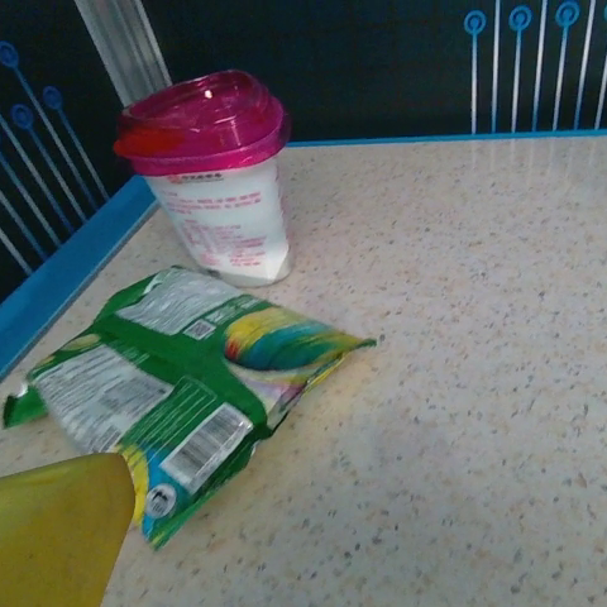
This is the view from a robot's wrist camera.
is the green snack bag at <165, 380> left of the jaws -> Yes
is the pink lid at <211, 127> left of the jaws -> Yes
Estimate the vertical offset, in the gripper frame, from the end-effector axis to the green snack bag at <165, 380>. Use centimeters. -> Down: 6 cm
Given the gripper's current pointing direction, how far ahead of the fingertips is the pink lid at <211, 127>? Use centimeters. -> 19 cm
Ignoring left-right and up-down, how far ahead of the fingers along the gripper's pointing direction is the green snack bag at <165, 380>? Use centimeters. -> 12 cm
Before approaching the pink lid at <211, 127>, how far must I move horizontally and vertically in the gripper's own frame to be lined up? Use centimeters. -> Left: 8 cm and up: 4 cm
